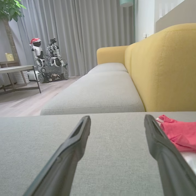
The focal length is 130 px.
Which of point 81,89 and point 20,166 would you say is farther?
point 81,89

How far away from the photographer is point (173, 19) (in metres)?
1.07

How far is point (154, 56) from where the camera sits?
0.56m

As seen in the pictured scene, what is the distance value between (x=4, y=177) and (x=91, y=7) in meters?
4.01

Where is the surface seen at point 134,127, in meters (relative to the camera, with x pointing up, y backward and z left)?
(-0.082, -0.358, -0.101)

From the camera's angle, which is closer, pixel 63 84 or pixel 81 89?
pixel 81 89

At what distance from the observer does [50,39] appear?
3.57 meters

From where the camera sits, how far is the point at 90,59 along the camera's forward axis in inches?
152.89

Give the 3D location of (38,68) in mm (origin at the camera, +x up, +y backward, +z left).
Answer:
(699, -3508, 1421)

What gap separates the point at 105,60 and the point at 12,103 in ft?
6.20

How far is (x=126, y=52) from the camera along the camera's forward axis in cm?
217.9

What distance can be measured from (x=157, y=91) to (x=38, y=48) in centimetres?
378.1

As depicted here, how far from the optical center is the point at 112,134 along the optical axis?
0.34 metres

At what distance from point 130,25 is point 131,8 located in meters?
0.35

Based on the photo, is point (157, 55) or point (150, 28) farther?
point (150, 28)

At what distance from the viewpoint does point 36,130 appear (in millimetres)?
417

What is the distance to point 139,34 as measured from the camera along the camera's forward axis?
2835 millimetres

